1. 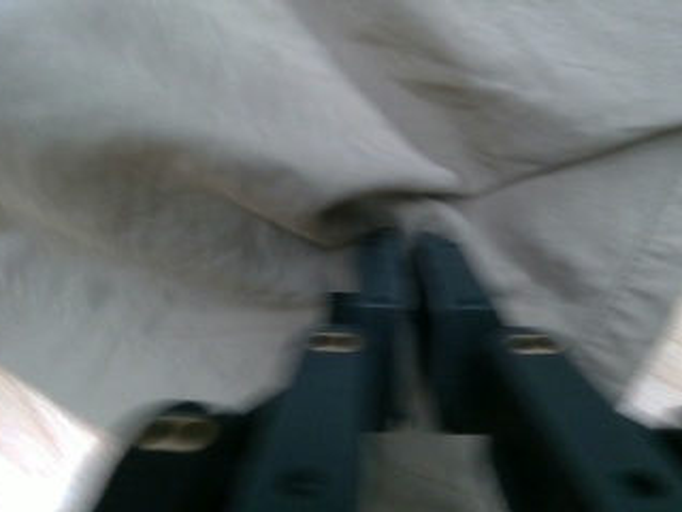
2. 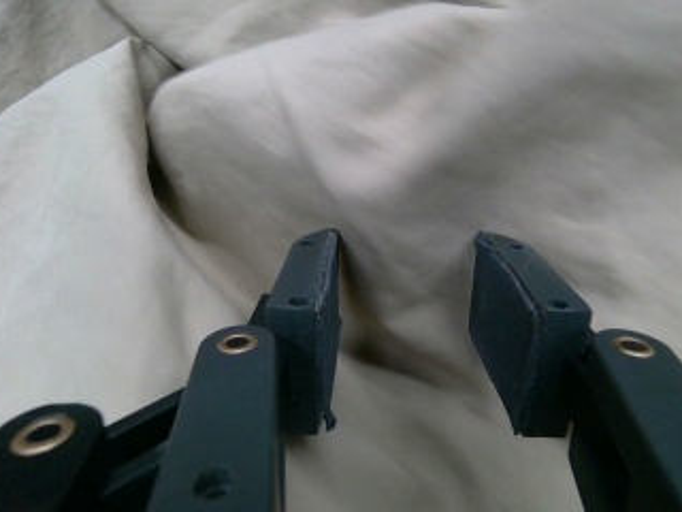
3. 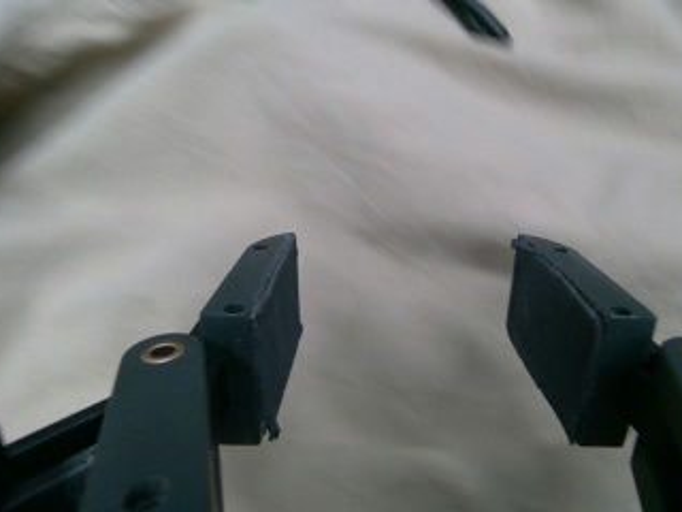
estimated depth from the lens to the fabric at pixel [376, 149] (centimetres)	17.7
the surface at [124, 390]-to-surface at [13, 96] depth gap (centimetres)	13.4
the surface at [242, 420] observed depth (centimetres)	7.7
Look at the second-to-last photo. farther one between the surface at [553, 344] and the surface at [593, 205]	surface at [593, 205]
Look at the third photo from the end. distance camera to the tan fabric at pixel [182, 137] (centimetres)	11.6
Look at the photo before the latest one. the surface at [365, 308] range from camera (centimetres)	13.3
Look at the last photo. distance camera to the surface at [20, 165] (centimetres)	18.7
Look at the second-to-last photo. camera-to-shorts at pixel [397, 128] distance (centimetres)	13.7
